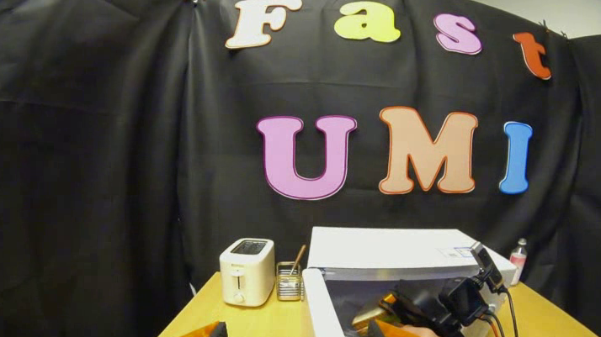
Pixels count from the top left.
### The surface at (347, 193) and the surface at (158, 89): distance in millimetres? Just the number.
698

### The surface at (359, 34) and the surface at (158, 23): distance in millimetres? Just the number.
677

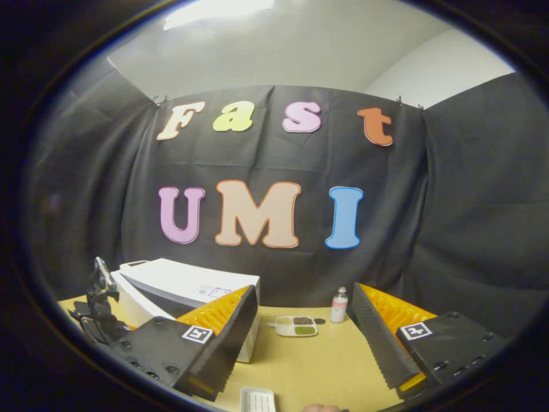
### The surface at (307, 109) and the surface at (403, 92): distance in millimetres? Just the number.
1064

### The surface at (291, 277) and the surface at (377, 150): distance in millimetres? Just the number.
822

